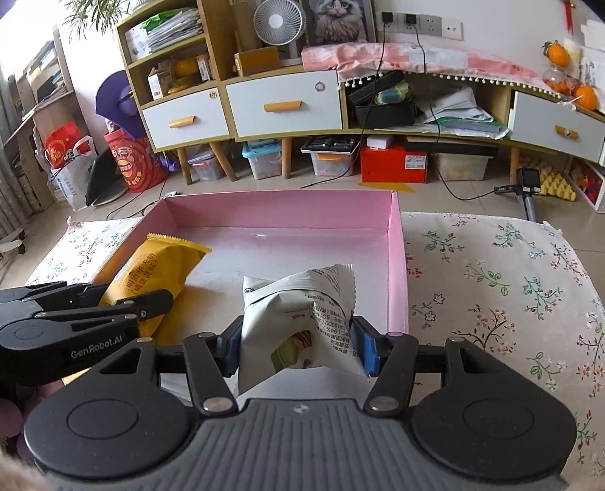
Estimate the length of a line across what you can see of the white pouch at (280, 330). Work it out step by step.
Actual span ≈ 4.7 cm
Edges: (241, 336), (350, 321)
Apparent span = sqrt((350 - 241)^2 + (336 - 321)^2) = 110 px
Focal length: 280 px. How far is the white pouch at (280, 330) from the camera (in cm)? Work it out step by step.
Depth = focal length * actual span / apparent span = 280 * 4.7 / 110 = 12.0 cm
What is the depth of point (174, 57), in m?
0.858
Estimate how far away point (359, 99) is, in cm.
73.0
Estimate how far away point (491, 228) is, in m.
0.244
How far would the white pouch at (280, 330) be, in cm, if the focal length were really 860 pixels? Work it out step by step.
Depth = focal length * actual span / apparent span = 860 * 4.7 / 110 = 36.7 cm
